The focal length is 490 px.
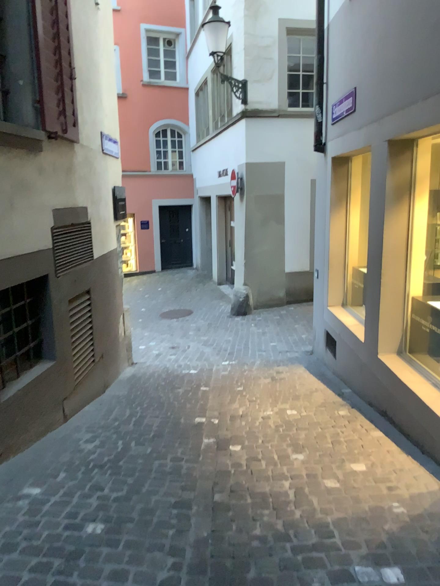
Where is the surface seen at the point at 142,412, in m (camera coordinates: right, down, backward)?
(-0.66, 1.07, -4.16)

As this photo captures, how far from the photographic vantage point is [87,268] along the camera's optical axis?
14.7 ft

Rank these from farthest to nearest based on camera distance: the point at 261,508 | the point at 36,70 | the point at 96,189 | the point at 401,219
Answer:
the point at 96,189 > the point at 401,219 > the point at 36,70 > the point at 261,508

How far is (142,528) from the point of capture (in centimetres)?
235

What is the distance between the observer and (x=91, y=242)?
180 inches

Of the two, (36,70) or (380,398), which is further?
(380,398)

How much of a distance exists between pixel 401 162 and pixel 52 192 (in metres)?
2.69

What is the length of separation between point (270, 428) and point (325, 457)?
2.22 ft

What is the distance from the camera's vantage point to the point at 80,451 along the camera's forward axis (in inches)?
128

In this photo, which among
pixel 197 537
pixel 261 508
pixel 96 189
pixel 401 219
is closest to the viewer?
pixel 197 537

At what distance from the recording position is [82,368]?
4.39 metres

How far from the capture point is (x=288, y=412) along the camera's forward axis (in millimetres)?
4129

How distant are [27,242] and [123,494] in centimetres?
176

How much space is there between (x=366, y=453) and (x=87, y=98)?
12.2 ft

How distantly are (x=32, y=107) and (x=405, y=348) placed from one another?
342cm

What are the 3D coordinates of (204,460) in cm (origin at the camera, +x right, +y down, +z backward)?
(-10, 114, -318)

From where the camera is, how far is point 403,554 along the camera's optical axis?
6.91 feet

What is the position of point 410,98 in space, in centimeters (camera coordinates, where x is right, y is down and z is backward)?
(127, -126, -325)

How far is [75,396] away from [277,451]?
1.87 meters

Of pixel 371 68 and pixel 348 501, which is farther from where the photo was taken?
pixel 371 68

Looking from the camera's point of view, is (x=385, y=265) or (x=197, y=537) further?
(x=385, y=265)

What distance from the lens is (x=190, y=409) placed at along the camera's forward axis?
4281 millimetres

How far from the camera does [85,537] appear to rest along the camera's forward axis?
224 centimetres
